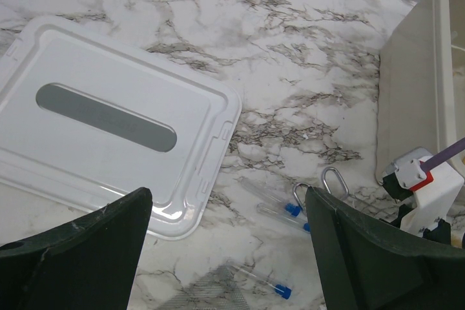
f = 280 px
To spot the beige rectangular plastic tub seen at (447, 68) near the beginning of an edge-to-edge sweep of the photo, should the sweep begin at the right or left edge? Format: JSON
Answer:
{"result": "right"}
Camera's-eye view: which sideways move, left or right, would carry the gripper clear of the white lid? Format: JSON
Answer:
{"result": "right"}
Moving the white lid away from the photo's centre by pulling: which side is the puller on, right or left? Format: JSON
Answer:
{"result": "left"}
